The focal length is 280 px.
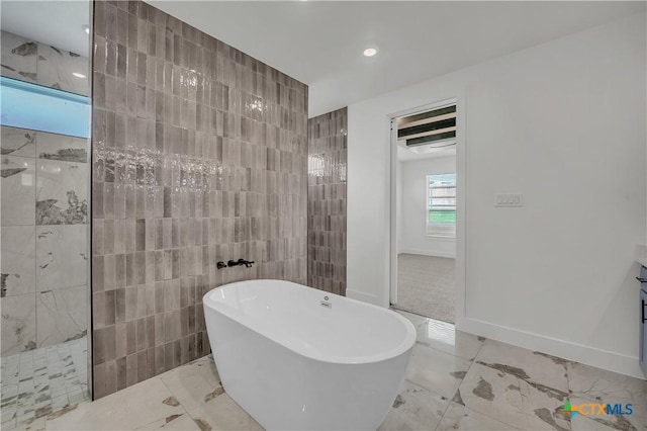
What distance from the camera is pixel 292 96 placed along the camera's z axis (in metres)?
2.93

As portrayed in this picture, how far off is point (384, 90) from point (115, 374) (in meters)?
3.51

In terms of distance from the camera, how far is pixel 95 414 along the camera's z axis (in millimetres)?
1575

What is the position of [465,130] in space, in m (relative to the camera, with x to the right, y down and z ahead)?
(1.37, -0.83, 2.66)

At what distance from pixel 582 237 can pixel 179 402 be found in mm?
3077

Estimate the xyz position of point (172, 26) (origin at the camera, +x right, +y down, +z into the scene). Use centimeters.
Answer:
(-112, -139, 204)

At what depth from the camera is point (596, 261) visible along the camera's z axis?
2.08m

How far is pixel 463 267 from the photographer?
2678 mm

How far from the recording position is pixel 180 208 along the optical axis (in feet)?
6.79

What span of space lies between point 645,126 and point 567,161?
0.45 meters

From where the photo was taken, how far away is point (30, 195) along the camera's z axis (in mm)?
2203

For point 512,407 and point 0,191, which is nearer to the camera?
point 512,407

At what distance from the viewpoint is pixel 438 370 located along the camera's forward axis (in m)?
2.03

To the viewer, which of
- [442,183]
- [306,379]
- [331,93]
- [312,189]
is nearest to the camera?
[306,379]

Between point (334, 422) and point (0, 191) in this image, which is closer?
point (334, 422)

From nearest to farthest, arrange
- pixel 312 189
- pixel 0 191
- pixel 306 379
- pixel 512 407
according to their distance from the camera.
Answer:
pixel 306 379 → pixel 512 407 → pixel 0 191 → pixel 312 189

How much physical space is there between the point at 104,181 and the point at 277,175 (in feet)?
4.61

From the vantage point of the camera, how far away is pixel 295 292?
7.39ft

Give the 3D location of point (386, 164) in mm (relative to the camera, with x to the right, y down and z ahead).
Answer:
(760, -614, 3316)

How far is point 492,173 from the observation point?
253 centimetres

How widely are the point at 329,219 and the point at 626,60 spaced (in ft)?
9.94

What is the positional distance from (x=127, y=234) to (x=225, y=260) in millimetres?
753

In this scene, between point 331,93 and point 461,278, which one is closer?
point 461,278
